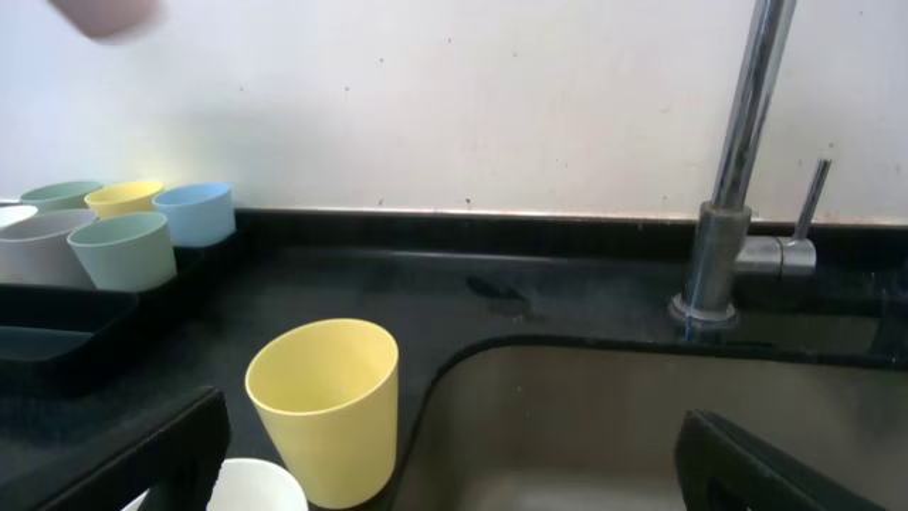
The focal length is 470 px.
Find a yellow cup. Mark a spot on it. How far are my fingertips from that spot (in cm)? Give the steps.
Where the fingertips would meet: pixel (453, 425), depth ~ 9.7 cm
Yellow cup: pixel (322, 371), depth ~ 27.6 cm
Ahead = object depth - fingertip depth = 27.6 - 9.7 = 17.9 cm
Right of the fingertips ~ -7.7 cm
Down from the fingertips ~ 3.1 cm
Distance = sqrt(ahead**2 + right**2 + down**2) = sqrt(17.9**2 + (-7.7)**2 + 3.1**2) = 19.7 cm
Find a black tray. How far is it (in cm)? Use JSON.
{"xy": [102, 332], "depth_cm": 35.0}
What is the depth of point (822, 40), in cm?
39.0
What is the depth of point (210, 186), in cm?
52.7
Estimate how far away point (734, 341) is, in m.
0.375
